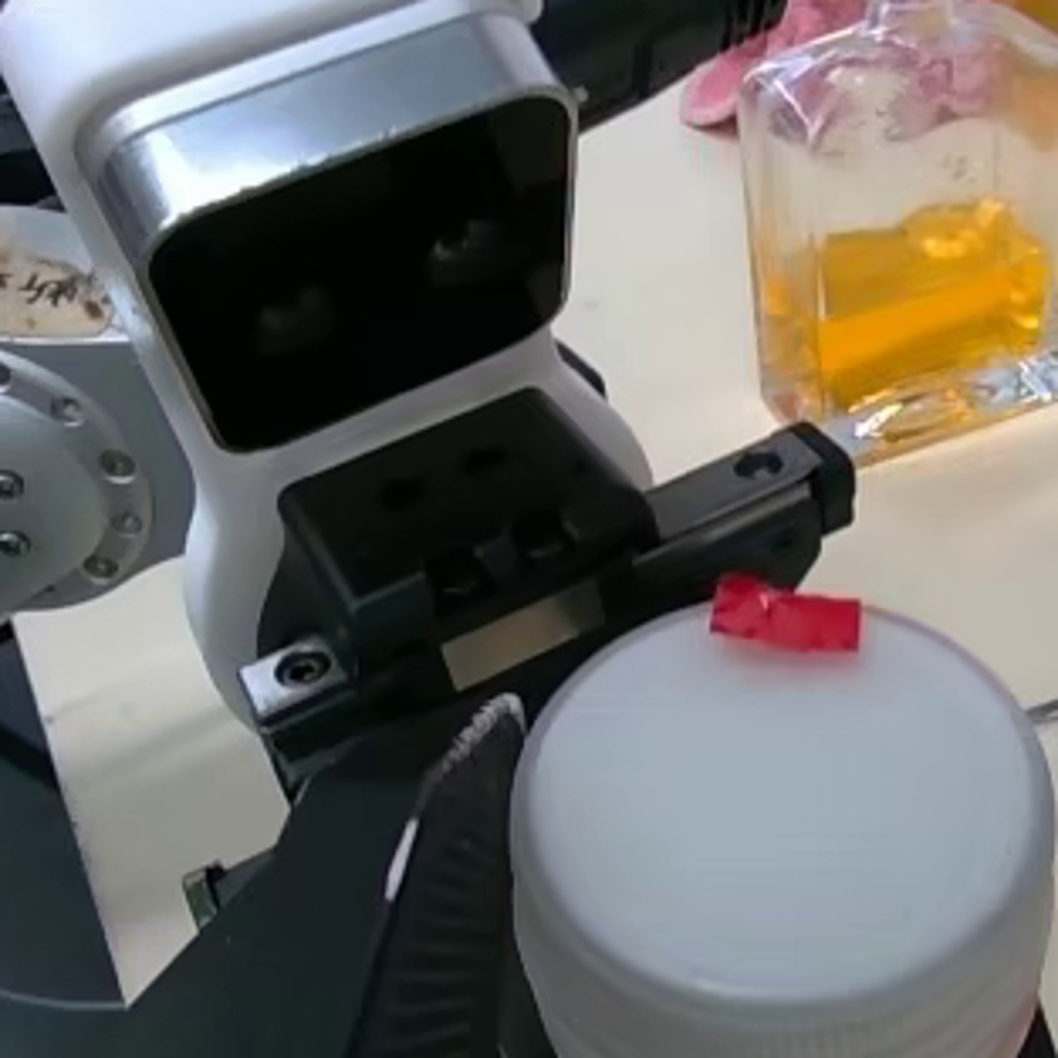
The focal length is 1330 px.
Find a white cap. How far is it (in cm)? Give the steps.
Position in the image: (789, 856)
Edges: (518, 895), (1049, 895)
Size in pixels = 1049 - 518 = 531 px
Real size ≈ 3.9 cm
Depth = focal length * real size / size in pixels = 1330 * 3.9 / 531 = 9.8 cm
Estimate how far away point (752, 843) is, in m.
0.097
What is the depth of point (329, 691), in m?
0.146
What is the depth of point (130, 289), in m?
0.112
